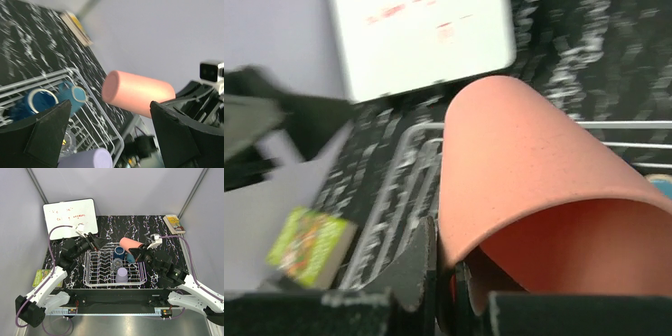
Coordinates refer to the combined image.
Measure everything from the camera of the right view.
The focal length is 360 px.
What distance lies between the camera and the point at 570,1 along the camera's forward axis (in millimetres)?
628

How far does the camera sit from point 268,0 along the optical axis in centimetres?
71.8

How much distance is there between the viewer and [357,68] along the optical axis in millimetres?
797

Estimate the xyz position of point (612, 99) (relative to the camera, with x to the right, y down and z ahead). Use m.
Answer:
(0.229, -0.095, 0.492)

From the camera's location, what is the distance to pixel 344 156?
2.657 ft

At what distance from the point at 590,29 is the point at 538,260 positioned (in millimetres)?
523

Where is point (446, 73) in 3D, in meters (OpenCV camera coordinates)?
(-0.002, -0.175, 0.667)

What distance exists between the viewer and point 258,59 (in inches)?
28.19

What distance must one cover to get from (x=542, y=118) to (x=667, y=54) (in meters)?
0.448

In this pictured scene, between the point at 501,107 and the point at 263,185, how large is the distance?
28.12 inches

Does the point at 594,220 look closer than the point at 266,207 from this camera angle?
Yes

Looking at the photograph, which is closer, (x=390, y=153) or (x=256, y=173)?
(x=256, y=173)

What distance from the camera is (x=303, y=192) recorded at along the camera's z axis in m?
0.802

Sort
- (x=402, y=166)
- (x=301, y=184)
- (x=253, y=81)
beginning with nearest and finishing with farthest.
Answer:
(x=253, y=81) → (x=402, y=166) → (x=301, y=184)

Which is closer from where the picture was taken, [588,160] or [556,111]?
[588,160]

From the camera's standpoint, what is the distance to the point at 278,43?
2.431 feet

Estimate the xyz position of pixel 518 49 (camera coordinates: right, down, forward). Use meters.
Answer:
(0.128, -0.214, 0.647)

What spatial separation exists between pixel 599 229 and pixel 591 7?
1.828 ft

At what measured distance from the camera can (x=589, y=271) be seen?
14.8 cm

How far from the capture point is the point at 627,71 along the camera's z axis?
499 millimetres

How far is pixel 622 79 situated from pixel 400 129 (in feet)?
1.377

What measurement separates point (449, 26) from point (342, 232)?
0.424m

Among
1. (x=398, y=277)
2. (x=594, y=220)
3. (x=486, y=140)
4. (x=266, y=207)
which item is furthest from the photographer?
(x=266, y=207)
